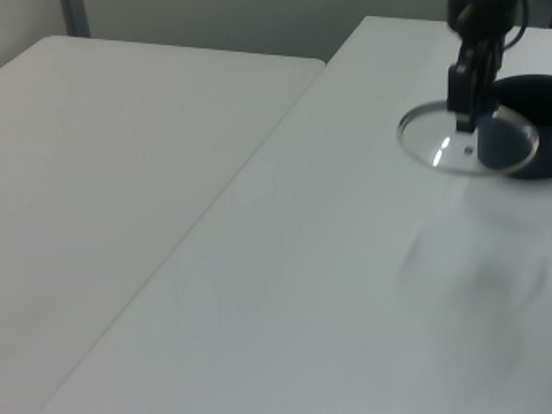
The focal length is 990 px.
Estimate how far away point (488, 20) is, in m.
1.059
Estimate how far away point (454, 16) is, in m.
1.077
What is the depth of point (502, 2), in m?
1.050
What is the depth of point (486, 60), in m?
1.103
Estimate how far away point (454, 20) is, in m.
1.079
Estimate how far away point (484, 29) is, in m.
1.067
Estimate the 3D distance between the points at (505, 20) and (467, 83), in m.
0.078
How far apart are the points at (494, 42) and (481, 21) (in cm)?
6.4
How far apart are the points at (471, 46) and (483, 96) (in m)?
0.116
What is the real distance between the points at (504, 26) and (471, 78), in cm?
6.5
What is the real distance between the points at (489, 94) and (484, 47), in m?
0.092
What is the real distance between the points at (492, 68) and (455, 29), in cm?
9.0
